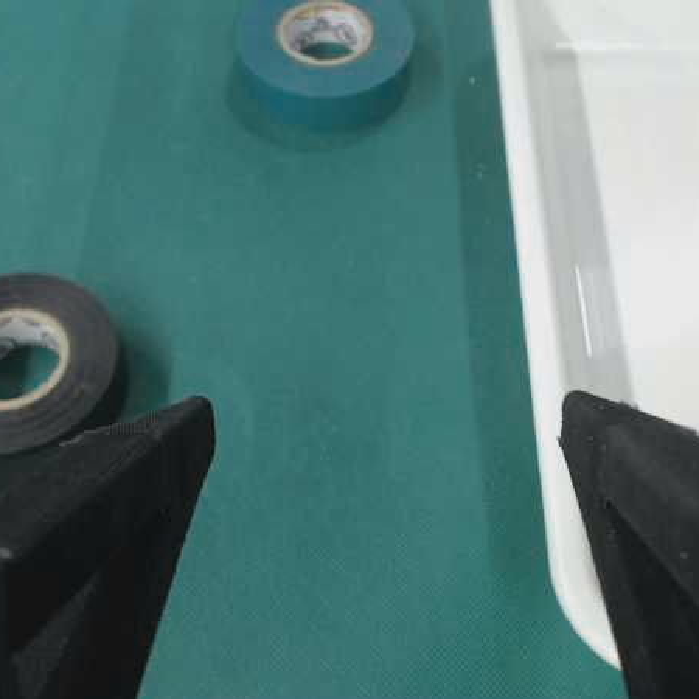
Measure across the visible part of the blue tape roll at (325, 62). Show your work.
Real size ≈ 6.3 cm
Edge pixels: (241, 65), (407, 65)
Size in the image = 407 − 241 = 166 px
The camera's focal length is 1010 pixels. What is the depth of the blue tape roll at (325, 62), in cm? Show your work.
Distance = focal length × real size / size in the image = 1010 × 6.3 / 166 = 38.3 cm
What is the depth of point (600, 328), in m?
0.342
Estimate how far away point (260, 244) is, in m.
0.359
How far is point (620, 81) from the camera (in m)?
0.404
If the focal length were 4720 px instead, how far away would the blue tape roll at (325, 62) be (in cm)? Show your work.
Distance = focal length × real size / size in the image = 4720 × 6.3 / 166 = 179.1 cm
